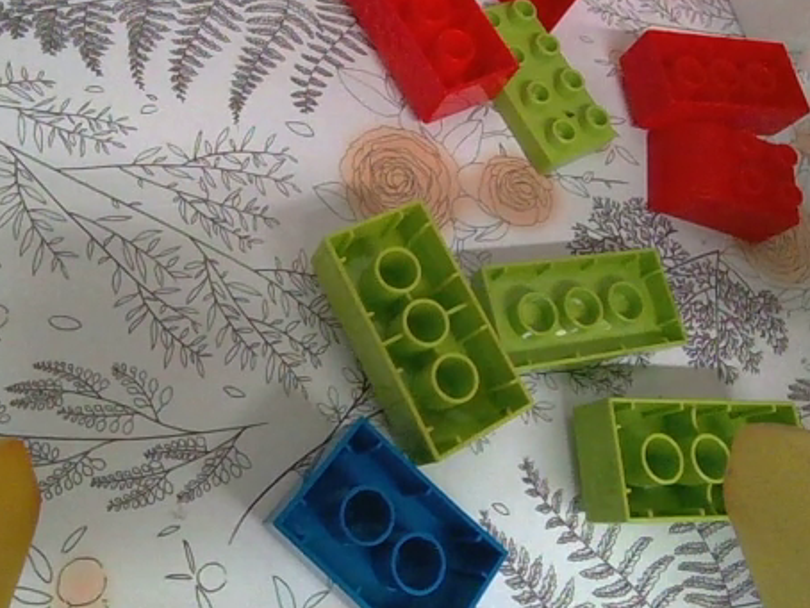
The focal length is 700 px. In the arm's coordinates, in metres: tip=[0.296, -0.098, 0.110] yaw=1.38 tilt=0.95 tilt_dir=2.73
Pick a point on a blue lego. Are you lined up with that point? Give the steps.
Blue lego: pixel (370, 519)
Spot straight below the gripper: (283, 507)
Gap right in the picture ≈ 0.021 m
Gap up in the picture ≈ -0.003 m
Picture right, in the arm's axes = (cos(yaw), sin(yaw)) = (cos(1.38), sin(1.38)) = (0.190, 0.982)
Picture up, in the arm's axes = (-sin(yaw), cos(yaw)) = (-0.982, 0.190)
Move = gap right × picture right + gap up × picture up = 0.021 × (0.190, 0.982) + (-0.003) × (-0.982, 0.190) = (0.007, 0.020) m
New position = tip + move = (0.296, -0.098) + (0.007, 0.020) = (0.303, -0.078) m
Length of the move = √(0.007² + 0.020²) = 0.021 m
Lined up (within 0.02 m)? 0.021 ≥ 0.02, so no
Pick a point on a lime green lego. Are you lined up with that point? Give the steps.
Lime green lego: pixel (445, 382)
Spot straight below the gripper: (283, 507)
Gap right in the picture ≈ 0.043 m
Gap up in the picture ≈ 0.032 m
Picture right, in the arm's axes = (cos(yaw), sin(yaw)) = (cos(1.38), sin(1.38)) = (0.190, 0.982)
Picture up, in the arm's axes = (-sin(yaw), cos(yaw)) = (-0.982, 0.190)
Move = gap right × picture right + gap up × picture up = 0.043 × (0.190, 0.982) + 0.032 × (-0.982, 0.190) = (-0.023, 0.048) m
New position = tip + move = (0.296, -0.098) + (-0.023, 0.048) = (0.273, -0.050) m
Length of the move = √((-0.023)² + 0.048²) = 0.053 m
Lined up (within 0.02 m)? 0.053 ≥ 0.02, so no
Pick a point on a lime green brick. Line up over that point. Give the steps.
Lime green brick: pixel (548, 109)
Spot straight below the gripper: (283, 507)
Gap right in the picture ≈ 0.087 m
Gap up in the picture ≈ 0.128 m
Picture right, in the arm's axes = (cos(yaw), sin(yaw)) = (cos(1.38), sin(1.38)) = (0.190, 0.982)
Picture up, in the arm's axes = (-sin(yaw), cos(yaw)) = (-0.982, 0.190)
Move = gap right × picture right + gap up × picture up = 0.087 × (0.190, 0.982) + 0.128 × (-0.982, 0.190) = (-0.109, 0.110) m
New position = tip + move = (0.296, -0.098) + (-0.109, 0.110) = (0.187, 0.012) m
Length of the move = √((-0.109)² + 0.110²) = 0.155 m
Lined up before the move (within 0.02 m)? 0.155 ≥ 0.02, so no
